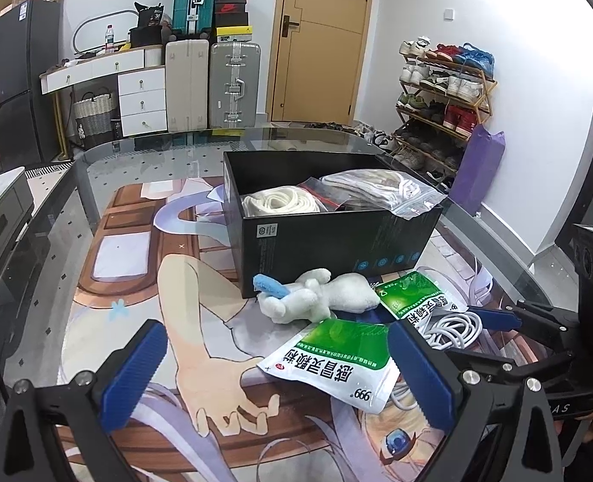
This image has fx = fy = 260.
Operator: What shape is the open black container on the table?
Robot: It is a rectangular box.
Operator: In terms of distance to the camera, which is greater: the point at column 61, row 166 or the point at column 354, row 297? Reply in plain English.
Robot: The point at column 61, row 166 is the farther one.
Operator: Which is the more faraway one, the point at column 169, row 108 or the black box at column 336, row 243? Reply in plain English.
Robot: I think the point at column 169, row 108.
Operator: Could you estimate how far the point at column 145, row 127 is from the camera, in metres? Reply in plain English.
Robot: 1.53 meters, roughly.
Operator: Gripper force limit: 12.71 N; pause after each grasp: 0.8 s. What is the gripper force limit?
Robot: The gripper force limit is 12.71 N.
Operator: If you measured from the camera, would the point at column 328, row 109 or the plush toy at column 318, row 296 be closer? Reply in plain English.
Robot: The plush toy at column 318, row 296, I think.
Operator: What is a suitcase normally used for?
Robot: It is used for carrying clothes and belongings when travelling.
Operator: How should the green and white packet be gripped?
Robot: Gently, by its edge
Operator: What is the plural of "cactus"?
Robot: The plural of "cactus" is "cacti" or "cactuses".
